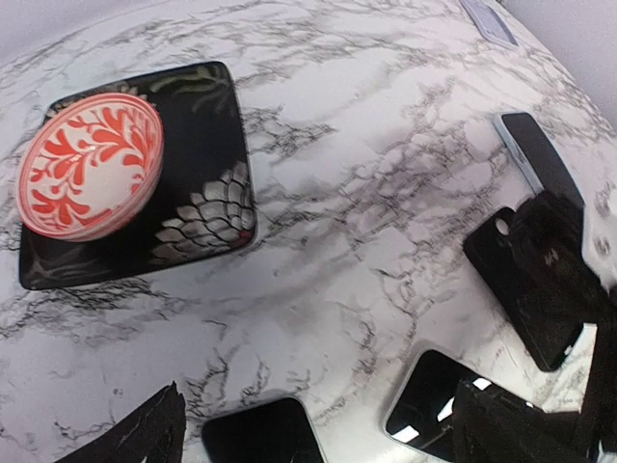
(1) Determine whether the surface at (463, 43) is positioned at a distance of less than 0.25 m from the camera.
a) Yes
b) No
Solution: b)
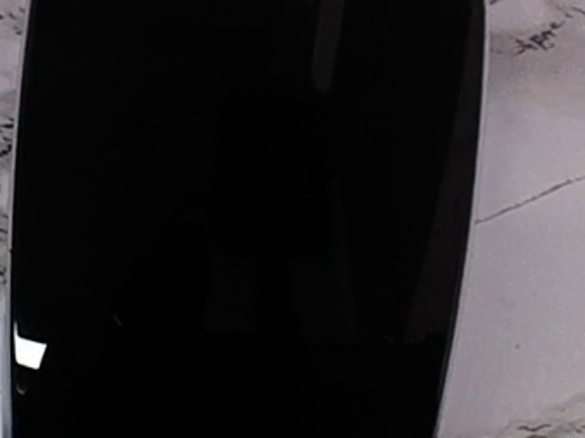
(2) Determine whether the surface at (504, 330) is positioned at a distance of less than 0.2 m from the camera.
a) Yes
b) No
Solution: a)
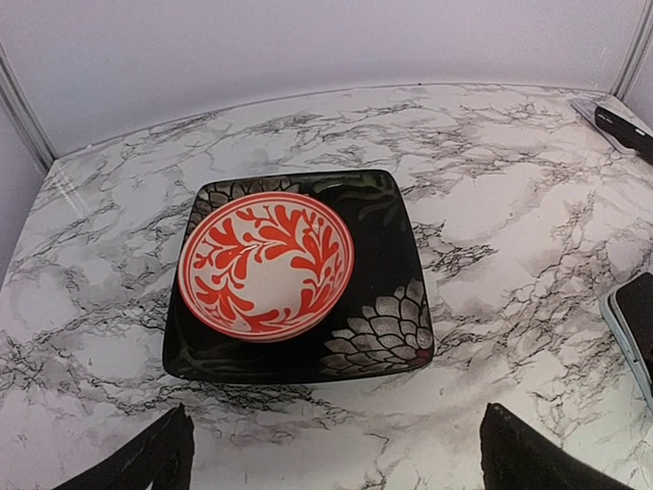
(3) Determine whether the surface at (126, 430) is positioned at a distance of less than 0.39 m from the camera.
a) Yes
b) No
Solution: a)
